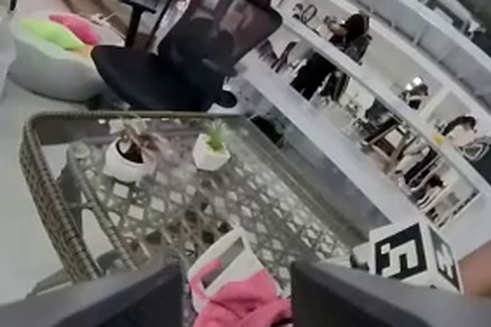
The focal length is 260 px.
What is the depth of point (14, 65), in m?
1.106
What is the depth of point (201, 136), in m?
0.474
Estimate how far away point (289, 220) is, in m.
0.539
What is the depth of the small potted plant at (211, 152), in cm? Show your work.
Actual span ≈ 8.3 cm
Endpoints: (211, 126), (211, 171)
Apparent span = 171 − 126 = 45 px
Distance = focal length × actual span / apparent span = 260 × 8.3 / 45 = 48.0 cm
